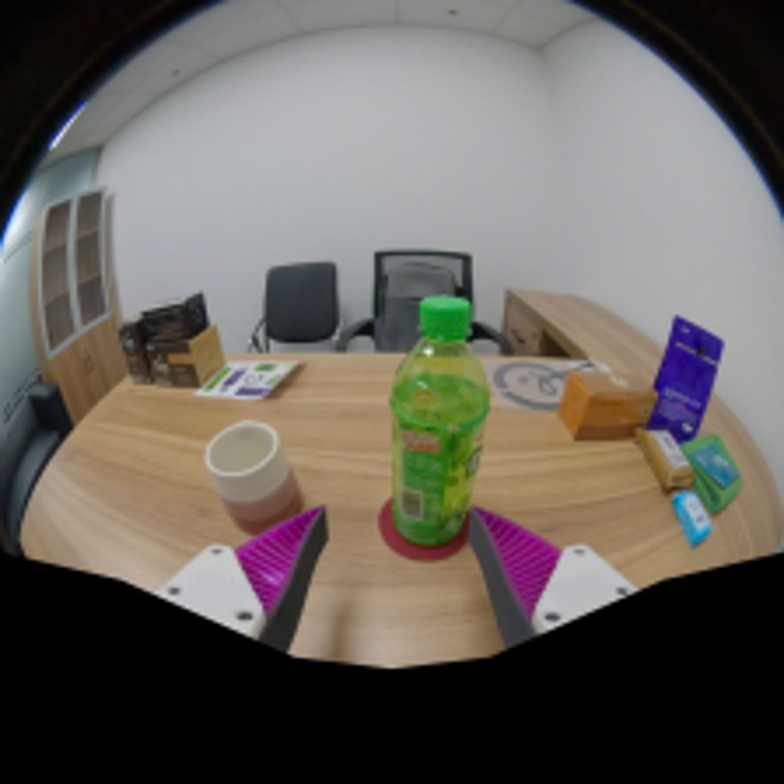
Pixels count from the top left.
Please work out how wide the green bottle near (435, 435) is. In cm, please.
5.4cm
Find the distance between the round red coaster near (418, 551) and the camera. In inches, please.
9.4in
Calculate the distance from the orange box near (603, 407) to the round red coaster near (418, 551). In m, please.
0.298m
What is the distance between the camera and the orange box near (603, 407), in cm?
33.5cm
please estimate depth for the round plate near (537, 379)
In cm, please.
50.9cm
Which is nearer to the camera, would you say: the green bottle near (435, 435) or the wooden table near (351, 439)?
The green bottle
